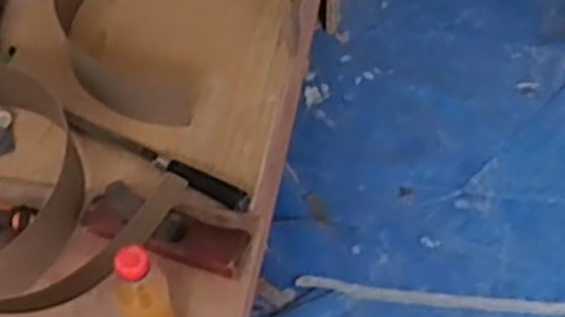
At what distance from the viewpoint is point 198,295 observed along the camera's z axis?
3.033 ft

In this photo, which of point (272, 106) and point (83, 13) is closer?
point (272, 106)

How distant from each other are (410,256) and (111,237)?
81.4 centimetres

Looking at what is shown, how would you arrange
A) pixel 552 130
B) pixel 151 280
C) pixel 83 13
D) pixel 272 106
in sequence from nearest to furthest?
pixel 151 280 < pixel 272 106 < pixel 83 13 < pixel 552 130

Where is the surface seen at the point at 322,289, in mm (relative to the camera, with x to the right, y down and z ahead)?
(76, 247, 1632)

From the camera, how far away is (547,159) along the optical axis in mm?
1764

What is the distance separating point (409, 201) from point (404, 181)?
1.97 inches

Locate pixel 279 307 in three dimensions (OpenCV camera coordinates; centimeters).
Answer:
(-0.4, 27.8, 161.2)

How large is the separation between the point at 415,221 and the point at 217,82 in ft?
2.261

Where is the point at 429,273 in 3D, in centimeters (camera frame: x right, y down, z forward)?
(27.7, 21.6, 162.3)

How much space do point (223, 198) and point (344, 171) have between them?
0.776 metres

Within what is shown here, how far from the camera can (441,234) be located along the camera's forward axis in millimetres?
1667

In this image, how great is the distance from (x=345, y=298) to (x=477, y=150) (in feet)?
1.441

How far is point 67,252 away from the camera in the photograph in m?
0.960

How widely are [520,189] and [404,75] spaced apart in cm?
37.1

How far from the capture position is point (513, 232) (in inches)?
65.50

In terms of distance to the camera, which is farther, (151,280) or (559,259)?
(559,259)

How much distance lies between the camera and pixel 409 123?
185.2cm

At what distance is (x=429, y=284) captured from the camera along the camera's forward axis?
1610mm

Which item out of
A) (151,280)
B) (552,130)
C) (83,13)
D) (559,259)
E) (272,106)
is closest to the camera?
(151,280)

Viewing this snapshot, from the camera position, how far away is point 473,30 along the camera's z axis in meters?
2.037

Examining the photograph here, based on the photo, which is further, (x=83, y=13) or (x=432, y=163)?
(x=432, y=163)

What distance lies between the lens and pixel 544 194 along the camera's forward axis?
67.54 inches
